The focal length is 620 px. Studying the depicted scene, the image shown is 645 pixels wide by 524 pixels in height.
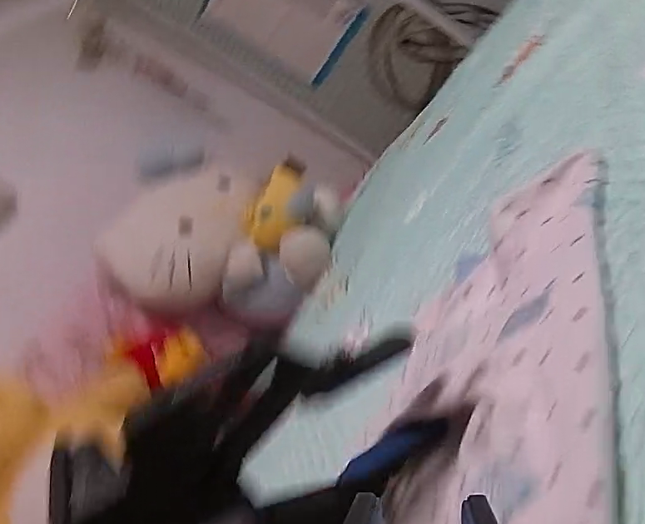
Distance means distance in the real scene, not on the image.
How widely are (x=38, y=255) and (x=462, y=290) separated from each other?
1.62 m

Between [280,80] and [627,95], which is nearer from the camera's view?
[627,95]

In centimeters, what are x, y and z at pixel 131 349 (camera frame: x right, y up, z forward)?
(-44.9, -19.1, 140.0)

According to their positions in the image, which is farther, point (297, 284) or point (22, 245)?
point (22, 245)

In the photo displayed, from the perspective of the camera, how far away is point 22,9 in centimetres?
239.4

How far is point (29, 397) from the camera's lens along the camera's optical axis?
1.08m

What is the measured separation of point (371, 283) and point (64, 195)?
4.759ft

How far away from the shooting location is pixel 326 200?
155.5cm

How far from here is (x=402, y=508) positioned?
29.6 cm

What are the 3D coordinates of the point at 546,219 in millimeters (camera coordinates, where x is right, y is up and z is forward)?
(128, 27, 344)

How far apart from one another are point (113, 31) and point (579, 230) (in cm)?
269.1

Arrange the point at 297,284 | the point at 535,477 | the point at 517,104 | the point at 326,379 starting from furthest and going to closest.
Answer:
the point at 297,284 > the point at 517,104 > the point at 326,379 > the point at 535,477

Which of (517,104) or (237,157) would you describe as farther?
(237,157)

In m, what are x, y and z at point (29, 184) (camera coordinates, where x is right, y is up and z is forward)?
(-0.957, 0.280, 1.862)

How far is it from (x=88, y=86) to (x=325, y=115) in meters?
1.02

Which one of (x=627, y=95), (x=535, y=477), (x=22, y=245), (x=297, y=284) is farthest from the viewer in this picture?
(x=22, y=245)

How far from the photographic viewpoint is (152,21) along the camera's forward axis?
2.65 m

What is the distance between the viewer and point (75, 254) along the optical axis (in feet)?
5.86

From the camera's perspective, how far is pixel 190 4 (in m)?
2.55

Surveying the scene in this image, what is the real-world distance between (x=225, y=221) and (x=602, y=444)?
1383 mm

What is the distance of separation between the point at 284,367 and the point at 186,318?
131.2cm

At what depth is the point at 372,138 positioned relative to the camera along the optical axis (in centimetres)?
268.8

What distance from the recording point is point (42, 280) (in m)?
1.68
